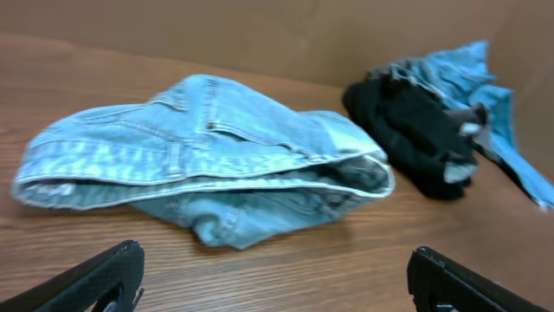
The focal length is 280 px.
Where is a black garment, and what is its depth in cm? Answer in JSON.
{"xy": [391, 107], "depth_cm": 56.9}
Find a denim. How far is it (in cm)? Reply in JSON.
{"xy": [245, 169], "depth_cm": 27.5}
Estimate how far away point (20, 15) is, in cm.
43.8
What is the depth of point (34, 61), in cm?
40.2
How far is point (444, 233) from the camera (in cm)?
41.6
